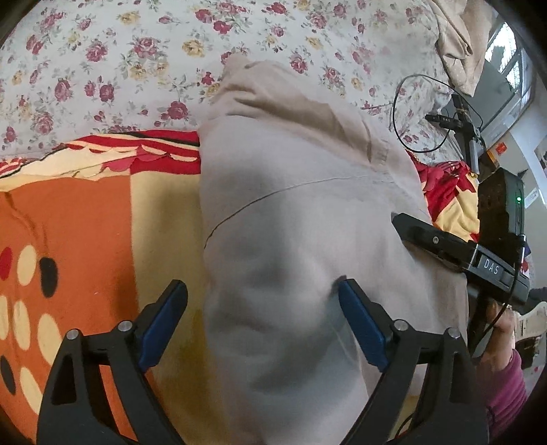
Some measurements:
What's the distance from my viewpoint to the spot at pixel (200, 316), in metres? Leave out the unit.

0.130

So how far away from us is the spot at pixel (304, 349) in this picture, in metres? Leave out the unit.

0.082

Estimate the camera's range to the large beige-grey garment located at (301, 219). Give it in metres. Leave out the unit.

0.107

